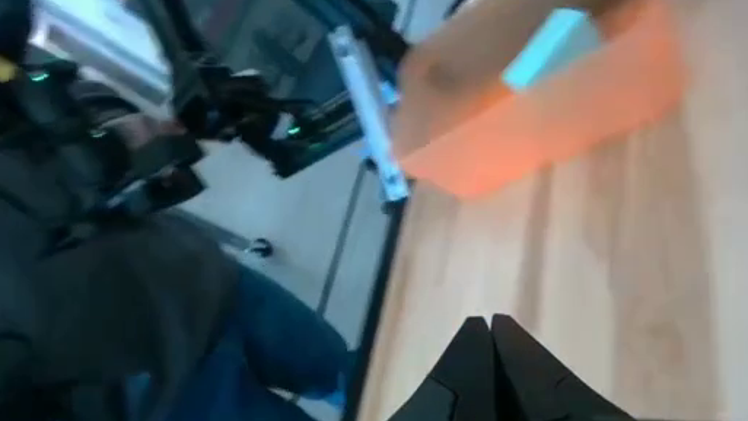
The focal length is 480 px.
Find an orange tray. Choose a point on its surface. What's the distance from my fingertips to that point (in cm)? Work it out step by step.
Where the fingertips would meet: pixel (478, 338), depth: about 10.9 cm
Orange tray: pixel (481, 133), depth: about 29.6 cm
Forward = object depth - fingertip depth = 29.6 - 10.9 = 18.7 cm
Right of the fingertips: about 2.0 cm
Down from the fingertips: about -9.6 cm
Straight-line distance = sqrt(forward^2 + right^2 + down^2) = sqrt(18.7^2 + 2.0^2 + (-9.6)^2) = 21.1 cm
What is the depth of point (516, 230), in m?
0.315
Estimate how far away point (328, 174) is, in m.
2.874
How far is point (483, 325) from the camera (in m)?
0.102
